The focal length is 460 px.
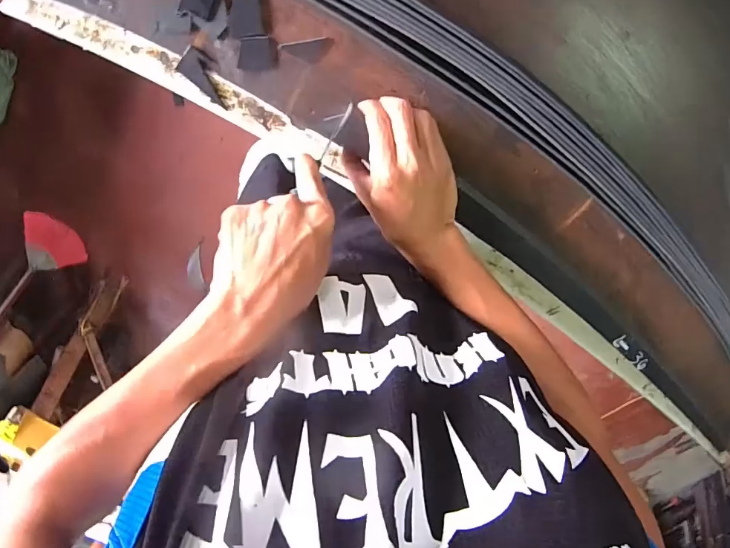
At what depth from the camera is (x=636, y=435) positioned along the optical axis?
2038 mm

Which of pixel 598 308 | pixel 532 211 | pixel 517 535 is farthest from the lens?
pixel 598 308

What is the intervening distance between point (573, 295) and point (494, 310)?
0.17m

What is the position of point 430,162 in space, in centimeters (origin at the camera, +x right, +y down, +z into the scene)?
(5.4, -8.7, 35.7)

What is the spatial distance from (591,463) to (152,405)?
0.911 ft

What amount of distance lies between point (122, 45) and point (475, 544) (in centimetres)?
45.8

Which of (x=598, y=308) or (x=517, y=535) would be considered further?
(x=598, y=308)

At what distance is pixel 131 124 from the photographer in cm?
130.1

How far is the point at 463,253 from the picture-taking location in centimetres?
39.1

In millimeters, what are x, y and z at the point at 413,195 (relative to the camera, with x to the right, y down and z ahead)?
(39, -61, 359)

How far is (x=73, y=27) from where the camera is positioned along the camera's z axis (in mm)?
319

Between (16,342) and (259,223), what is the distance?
1.47 meters

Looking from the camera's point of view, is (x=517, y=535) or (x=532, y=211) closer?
(x=517, y=535)

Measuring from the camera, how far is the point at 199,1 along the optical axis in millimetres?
317

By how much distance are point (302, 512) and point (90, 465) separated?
0.15 meters

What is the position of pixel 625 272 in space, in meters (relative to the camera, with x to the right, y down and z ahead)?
(0.319, 0.002, 0.490)

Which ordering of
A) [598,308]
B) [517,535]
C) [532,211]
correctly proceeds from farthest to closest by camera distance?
1. [598,308]
2. [532,211]
3. [517,535]

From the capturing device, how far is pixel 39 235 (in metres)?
1.38

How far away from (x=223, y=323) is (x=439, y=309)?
0.17 metres

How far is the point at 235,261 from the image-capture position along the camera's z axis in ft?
0.98

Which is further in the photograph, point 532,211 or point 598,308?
point 598,308

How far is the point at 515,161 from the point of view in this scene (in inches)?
16.19

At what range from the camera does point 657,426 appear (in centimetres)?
195.3
